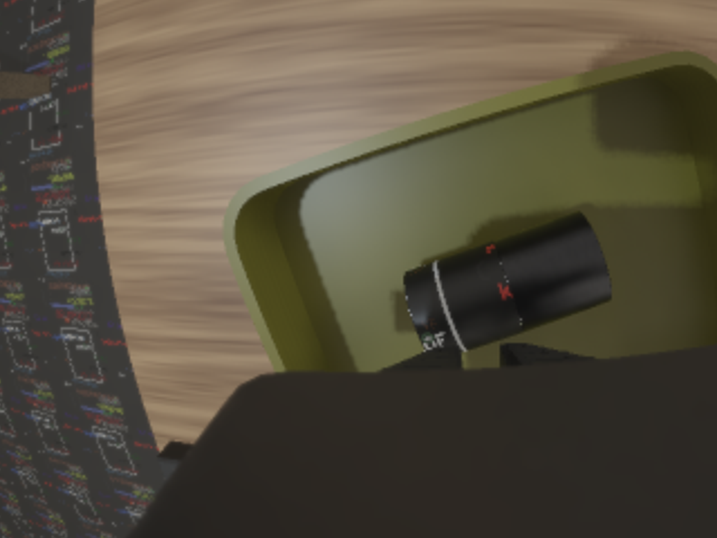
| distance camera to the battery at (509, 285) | 108mm. |
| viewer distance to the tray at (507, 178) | 125mm. |
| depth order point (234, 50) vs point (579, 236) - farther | Point (234, 50). |
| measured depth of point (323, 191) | 137mm. |
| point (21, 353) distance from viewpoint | 1425mm. |
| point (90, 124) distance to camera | 1115mm. |
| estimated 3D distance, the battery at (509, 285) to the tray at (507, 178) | 35mm. |
